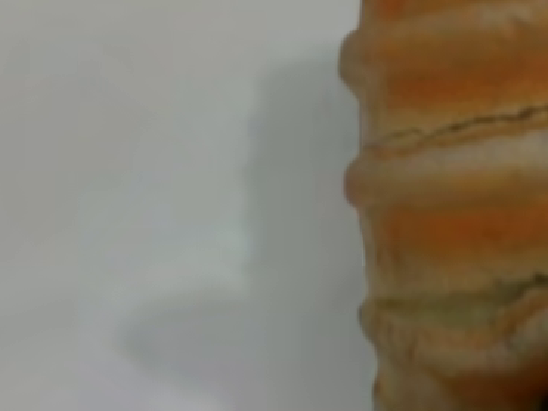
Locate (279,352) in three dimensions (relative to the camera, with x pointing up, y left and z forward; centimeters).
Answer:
(-5.2, -0.2, 31.6)

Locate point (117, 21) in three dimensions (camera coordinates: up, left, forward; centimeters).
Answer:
(6.8, 5.8, 34.3)

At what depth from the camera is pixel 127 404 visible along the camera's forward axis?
1.033 feet

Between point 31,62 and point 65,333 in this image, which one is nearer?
point 65,333

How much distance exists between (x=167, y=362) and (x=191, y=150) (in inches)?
3.06

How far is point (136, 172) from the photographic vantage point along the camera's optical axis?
331mm

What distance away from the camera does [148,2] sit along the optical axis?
34.3 centimetres

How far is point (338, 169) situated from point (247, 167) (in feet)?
0.11

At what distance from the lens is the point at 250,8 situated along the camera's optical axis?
13.40 inches

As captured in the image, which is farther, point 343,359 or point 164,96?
point 164,96

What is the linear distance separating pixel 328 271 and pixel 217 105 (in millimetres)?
73

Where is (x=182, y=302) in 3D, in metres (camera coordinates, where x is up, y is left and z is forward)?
(-0.035, 0.033, 0.321)

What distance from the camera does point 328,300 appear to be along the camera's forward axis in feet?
1.05

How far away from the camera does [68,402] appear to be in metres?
0.32

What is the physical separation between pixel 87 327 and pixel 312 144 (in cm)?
10.4

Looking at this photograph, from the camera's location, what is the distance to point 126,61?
339 mm

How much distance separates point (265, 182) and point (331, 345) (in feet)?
0.21

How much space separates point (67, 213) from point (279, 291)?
8.2 cm

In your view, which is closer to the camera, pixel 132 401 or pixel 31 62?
pixel 132 401

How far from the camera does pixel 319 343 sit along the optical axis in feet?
1.04

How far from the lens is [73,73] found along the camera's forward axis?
1.115 ft
